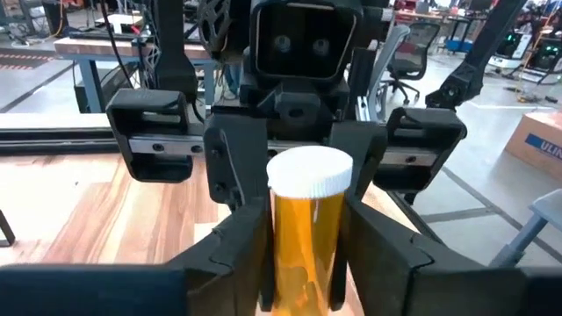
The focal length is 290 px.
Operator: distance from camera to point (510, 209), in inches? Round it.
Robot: 72 in
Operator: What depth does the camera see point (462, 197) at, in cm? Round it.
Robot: 191 cm
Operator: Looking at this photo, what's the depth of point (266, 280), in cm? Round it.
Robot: 10 cm
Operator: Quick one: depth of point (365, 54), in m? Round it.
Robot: 0.52 m
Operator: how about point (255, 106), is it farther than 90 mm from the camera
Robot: Yes
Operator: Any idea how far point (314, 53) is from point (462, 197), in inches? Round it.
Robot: 84 in
